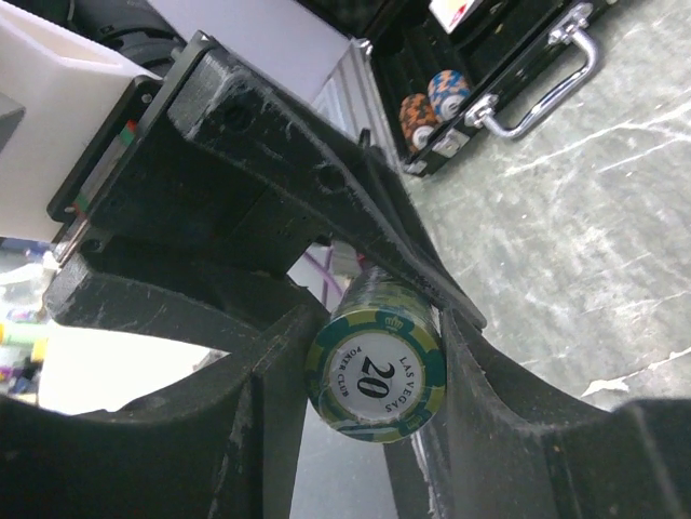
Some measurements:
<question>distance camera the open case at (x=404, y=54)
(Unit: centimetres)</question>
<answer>Approx. 55.2 centimetres</answer>
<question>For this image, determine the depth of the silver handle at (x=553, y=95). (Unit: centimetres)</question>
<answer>Approx. 36.9 centimetres</answer>
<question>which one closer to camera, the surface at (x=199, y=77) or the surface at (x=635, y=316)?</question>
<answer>The surface at (x=199, y=77)</answer>
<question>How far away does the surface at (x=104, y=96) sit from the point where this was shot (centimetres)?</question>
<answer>Approx. 13.1 centimetres</answer>
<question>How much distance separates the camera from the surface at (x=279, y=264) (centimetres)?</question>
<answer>Approx. 20.2 centimetres</answer>
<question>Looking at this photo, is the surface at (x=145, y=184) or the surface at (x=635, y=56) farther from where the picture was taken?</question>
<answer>The surface at (x=635, y=56)</answer>
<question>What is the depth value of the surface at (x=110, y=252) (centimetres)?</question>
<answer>Approx. 14.5 centimetres</answer>
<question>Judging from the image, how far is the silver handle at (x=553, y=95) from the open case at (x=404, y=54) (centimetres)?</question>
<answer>Approx. 23.6 centimetres</answer>
